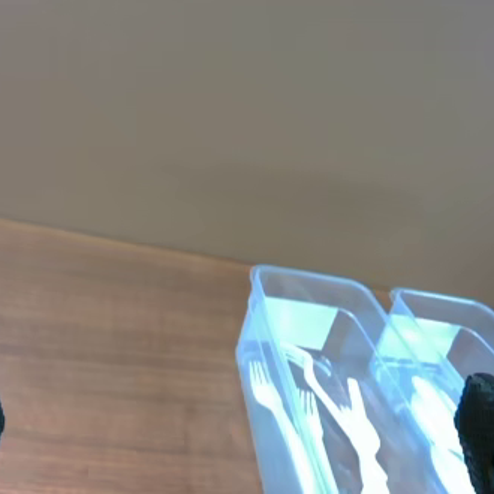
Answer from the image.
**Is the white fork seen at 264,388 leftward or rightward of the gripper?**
Right

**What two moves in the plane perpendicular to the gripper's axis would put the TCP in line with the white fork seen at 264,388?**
Right: 2.8 cm / down: 25.1 cm

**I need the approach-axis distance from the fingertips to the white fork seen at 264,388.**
25.7 cm

